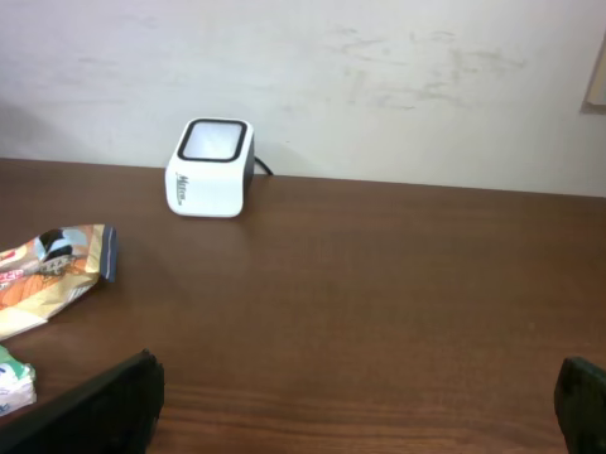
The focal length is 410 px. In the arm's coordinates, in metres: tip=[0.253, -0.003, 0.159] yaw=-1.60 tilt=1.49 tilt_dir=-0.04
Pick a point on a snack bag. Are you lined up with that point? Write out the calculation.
Snack bag: at (17, 285)
Spot straight below the gripper: below the picture
Gap right in the picture ≈ -0.266 m
Gap up in the picture ≈ 0.192 m
Picture right, in the arm's axes = (cos(yaw), sin(yaw)) = (cos(-1.60), sin(-1.60)) = (-0.029, -1.000)
Picture up, in the arm's axes = (-sin(yaw), cos(yaw)) = (1.000, -0.029)
Move = gap right * picture right + gap up * picture up = -0.266 * (-0.029, -1.000) + 0.192 * (1.000, -0.029) = (0.200, 0.260) m
Goal = tip + move = (0.253, -0.003) + (0.200, 0.260) = (0.453, 0.257) m
Length of the move = sqrt(0.200^2 + 0.260^2) = 0.328 m
Lined up (within 0.02 m)? 0.328 >= 0.02, so no
